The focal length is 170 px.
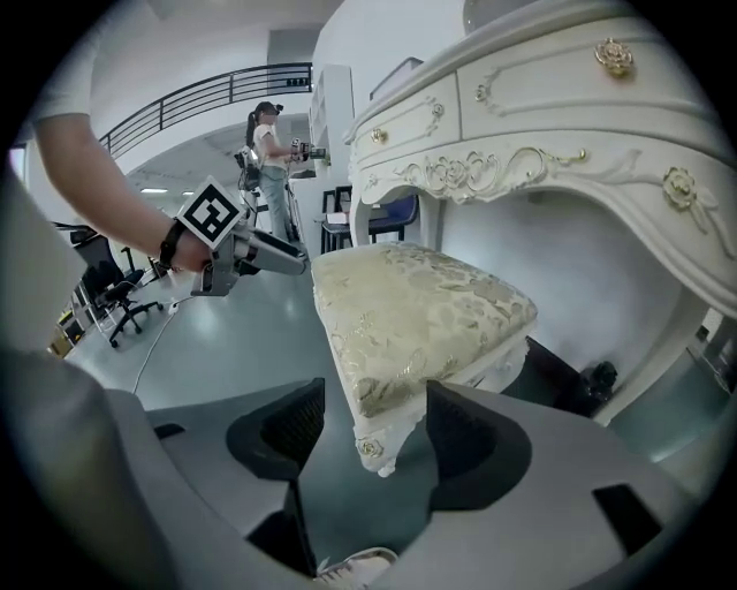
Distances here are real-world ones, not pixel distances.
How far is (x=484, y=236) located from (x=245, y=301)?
1404 mm

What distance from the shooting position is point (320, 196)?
139.3cm

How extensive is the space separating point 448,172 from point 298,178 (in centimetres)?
291.9

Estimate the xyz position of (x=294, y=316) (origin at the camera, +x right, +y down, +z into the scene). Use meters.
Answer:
(-0.428, 0.117, 0.899)

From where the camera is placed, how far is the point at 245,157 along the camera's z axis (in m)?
1.10

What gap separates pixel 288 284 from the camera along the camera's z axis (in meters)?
1.23

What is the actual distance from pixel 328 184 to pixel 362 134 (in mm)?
1217

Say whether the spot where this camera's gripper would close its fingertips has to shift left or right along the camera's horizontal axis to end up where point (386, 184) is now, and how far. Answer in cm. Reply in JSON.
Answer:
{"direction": "right", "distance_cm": 3.9}

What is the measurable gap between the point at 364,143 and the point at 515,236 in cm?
53.7

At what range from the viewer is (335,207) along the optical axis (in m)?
1.05

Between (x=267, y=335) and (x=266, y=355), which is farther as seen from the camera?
(x=267, y=335)

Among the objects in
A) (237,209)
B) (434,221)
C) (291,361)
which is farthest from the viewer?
(434,221)

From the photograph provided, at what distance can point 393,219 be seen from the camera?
2.623 feet

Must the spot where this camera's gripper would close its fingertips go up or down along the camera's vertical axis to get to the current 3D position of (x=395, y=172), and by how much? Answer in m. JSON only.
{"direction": "up", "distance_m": 0.307}

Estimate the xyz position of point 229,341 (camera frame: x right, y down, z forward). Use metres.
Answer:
(-0.722, 0.237, 0.719)

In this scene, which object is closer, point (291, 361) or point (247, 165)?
point (291, 361)

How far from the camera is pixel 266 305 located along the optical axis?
3.242ft

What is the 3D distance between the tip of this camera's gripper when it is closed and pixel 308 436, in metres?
0.05

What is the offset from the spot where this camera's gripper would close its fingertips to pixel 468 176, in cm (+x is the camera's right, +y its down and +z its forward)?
(13.4, -21.0, 8.0)

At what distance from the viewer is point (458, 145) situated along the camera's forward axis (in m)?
0.18

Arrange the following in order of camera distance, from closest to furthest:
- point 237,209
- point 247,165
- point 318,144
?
point 237,209
point 247,165
point 318,144

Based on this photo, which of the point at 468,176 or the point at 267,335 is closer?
the point at 468,176

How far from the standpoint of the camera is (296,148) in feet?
3.92

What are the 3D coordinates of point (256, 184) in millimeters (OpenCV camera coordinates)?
(-1066, -1011, 1262)

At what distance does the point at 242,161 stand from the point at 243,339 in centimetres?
158.4

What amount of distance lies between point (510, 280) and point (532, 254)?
126 mm

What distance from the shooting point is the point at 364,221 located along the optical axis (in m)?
0.61
